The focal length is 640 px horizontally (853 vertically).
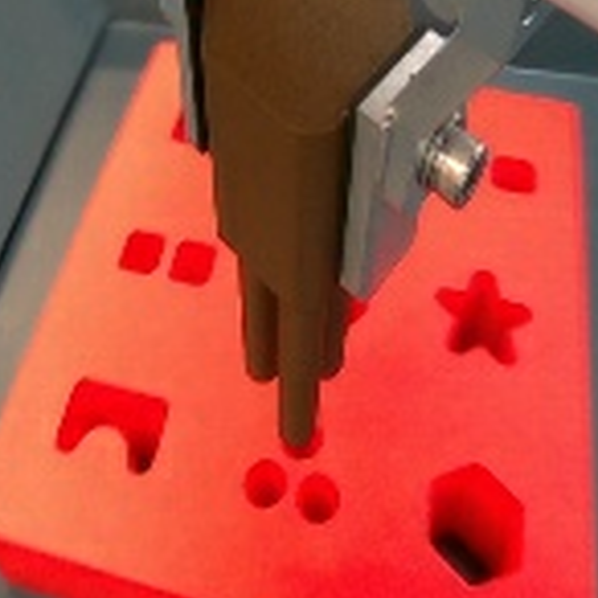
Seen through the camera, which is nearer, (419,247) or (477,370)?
(477,370)

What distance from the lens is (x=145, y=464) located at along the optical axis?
28.0 cm

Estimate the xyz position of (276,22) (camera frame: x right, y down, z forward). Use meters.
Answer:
(-0.004, -0.040, 0.123)

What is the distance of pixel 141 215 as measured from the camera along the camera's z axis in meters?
0.301

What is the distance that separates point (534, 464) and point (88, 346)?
181 mm

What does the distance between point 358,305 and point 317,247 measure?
0.146 m

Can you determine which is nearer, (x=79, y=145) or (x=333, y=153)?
(x=333, y=153)

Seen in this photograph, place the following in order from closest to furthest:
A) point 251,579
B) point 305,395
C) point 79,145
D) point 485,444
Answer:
point 305,395, point 251,579, point 485,444, point 79,145

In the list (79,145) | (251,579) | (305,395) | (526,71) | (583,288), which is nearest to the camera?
(305,395)

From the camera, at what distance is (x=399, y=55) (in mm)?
120

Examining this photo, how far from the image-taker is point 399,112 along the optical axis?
110mm

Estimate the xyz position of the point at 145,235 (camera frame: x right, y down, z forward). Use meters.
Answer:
(-0.072, -0.022, 0.296)

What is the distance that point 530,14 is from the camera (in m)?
0.095

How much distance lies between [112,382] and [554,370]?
178 mm

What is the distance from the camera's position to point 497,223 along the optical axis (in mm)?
297

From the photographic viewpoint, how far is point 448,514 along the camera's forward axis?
26.1 cm

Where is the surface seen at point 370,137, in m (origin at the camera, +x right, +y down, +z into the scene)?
(0.012, -0.021, 0.113)

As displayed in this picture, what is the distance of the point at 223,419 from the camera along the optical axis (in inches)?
9.85

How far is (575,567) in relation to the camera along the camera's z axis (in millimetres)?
223

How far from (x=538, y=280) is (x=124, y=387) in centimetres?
17.9

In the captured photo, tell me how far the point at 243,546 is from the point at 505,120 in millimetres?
210

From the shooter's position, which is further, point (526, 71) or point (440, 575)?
point (526, 71)

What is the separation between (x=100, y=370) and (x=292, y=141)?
174 millimetres
